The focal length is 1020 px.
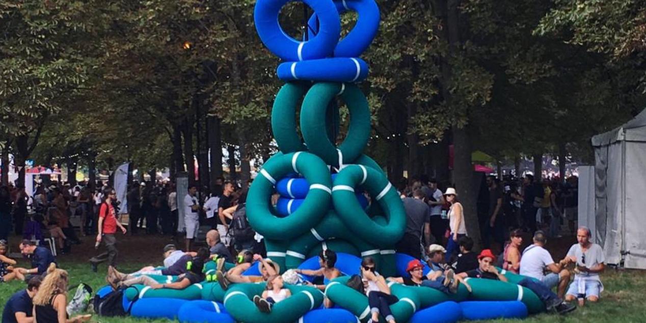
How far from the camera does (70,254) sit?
26219 millimetres

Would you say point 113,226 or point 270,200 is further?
point 113,226

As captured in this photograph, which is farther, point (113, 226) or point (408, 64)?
point (408, 64)

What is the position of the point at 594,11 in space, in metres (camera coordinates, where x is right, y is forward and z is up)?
(4.66, 17.44, 2.57)

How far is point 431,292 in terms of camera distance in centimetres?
1352

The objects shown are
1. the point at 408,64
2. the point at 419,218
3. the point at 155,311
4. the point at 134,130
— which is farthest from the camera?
the point at 134,130

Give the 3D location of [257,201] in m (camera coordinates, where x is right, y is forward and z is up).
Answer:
(-1.01, 15.53, -0.61)

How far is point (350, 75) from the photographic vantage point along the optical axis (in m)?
15.6

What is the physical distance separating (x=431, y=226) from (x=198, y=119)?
10489 mm

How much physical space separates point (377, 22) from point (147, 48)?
1054cm

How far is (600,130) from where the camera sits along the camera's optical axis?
106 feet

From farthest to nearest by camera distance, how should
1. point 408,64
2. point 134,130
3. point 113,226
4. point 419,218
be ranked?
point 134,130, point 408,64, point 113,226, point 419,218

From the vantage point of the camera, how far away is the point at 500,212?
23234mm

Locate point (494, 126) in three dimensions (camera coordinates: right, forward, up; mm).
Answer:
(4669, 27719, 957)

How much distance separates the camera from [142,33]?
25.1 m

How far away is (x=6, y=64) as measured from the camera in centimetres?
2145

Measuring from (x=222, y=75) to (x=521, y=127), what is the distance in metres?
8.70

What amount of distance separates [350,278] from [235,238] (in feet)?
17.7

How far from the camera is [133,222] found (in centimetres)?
3500

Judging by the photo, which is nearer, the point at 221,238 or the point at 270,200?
the point at 270,200

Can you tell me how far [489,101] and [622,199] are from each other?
6512 millimetres

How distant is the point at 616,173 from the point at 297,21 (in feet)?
31.8

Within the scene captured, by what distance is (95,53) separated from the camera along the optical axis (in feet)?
80.9
